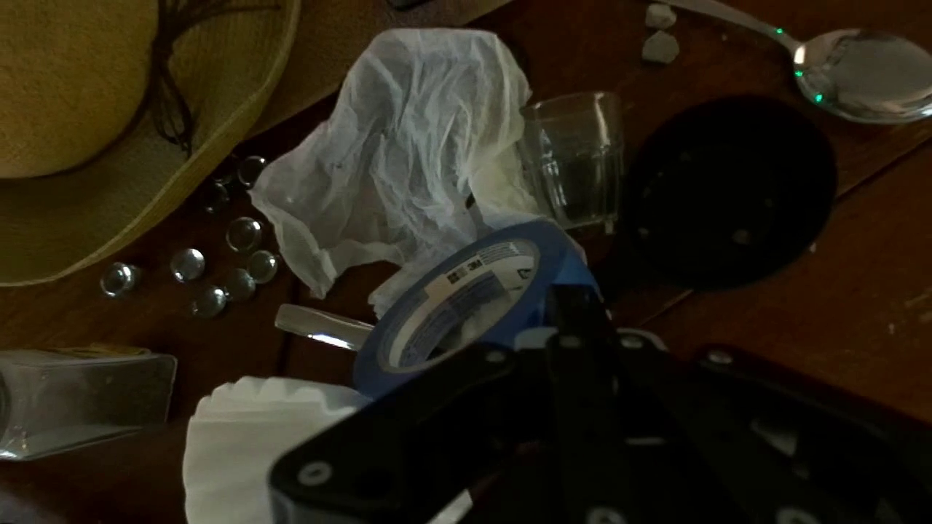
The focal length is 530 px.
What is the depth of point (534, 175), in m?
0.252
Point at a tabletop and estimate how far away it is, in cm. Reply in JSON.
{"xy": [874, 320], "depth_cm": 24.8}
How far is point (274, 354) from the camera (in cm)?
30.3
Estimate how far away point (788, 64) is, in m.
0.267
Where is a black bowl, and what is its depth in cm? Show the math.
Position in the image: (732, 196)
Opposite edges: (662, 125), (796, 259)
Span in the image = √((796 − 662)² + (259 − 125)²) = 190 px
True span ≈ 8.6 cm
Distance from the camera = focal length × true span ÷ span in the image = 530 × 8.6 ÷ 190 = 24.0 cm
